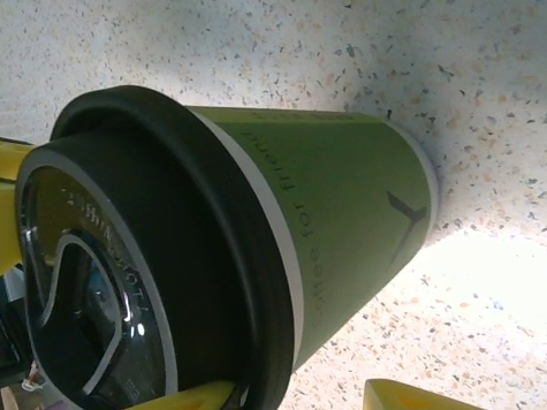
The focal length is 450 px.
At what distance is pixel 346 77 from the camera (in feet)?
0.603

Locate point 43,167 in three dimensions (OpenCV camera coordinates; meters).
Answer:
(-0.050, -0.008, 0.100)

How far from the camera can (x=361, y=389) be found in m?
0.223

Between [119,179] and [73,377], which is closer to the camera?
[119,179]

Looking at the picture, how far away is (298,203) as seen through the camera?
3.89 inches

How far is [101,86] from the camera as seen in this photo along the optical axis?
33.0cm

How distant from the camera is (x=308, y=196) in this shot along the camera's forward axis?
102mm

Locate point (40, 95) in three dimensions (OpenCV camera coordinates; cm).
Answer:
(-20.7, -9.7, 41.3)

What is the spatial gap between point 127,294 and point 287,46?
0.141 m

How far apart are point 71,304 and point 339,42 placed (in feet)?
0.445

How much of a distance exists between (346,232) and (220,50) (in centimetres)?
15.6

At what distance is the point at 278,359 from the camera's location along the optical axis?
0.287ft

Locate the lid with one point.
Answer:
(106, 286)

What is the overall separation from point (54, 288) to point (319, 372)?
6.49 inches

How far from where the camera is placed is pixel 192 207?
8.8 centimetres

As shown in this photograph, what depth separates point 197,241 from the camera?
0.282 feet

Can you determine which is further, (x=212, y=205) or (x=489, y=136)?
(x=489, y=136)
